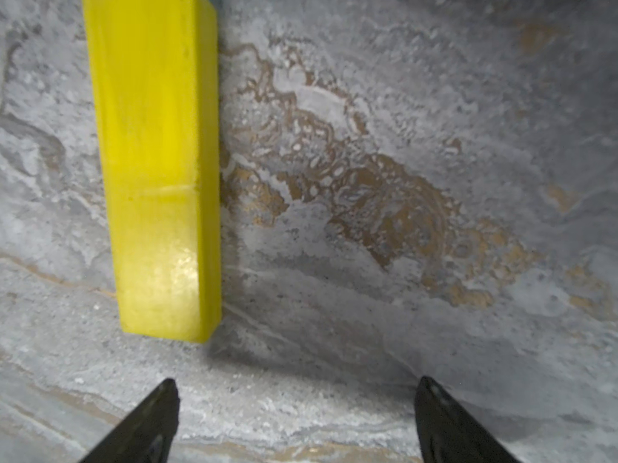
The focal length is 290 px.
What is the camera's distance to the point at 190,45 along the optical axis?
69 millimetres

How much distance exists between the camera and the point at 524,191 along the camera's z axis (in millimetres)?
83

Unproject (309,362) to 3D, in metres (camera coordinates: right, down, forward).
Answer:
(0.000, 0.044, 0.103)

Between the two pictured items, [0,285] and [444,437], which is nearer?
[444,437]

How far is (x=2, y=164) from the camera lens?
97mm

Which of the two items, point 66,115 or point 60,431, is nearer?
point 66,115

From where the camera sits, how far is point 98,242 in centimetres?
10.1

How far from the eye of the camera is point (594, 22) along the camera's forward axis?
7.2 centimetres

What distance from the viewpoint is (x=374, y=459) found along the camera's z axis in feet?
0.363

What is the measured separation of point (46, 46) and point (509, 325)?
0.545 ft

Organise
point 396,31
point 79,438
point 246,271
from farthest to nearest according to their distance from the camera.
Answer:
point 79,438, point 246,271, point 396,31

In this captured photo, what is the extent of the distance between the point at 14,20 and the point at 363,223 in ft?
0.401

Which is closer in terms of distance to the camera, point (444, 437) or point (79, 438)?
point (444, 437)

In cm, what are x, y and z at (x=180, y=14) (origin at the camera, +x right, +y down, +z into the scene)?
(-3.1, -4.8, 6.7)

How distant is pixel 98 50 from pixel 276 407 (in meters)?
0.120

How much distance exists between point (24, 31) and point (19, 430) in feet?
0.524

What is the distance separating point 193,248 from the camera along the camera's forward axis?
0.081 m

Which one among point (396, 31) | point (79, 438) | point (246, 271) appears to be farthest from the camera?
point (79, 438)

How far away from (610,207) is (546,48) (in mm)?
44

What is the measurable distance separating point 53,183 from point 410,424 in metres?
0.150

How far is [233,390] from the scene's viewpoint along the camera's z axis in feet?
0.361

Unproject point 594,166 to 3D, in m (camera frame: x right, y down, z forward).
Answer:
(0.077, -0.016, 0.079)

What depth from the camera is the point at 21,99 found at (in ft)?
0.298
